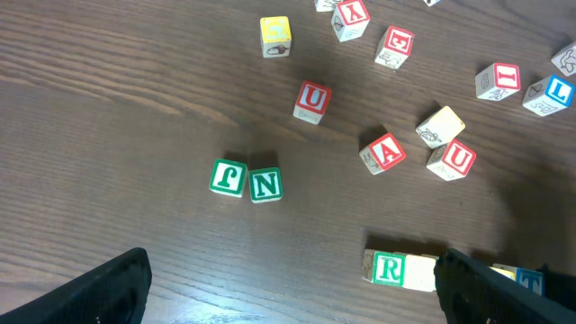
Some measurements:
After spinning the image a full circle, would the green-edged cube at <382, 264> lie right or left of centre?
Right
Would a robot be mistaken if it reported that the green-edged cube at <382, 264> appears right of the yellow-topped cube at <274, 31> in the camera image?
No
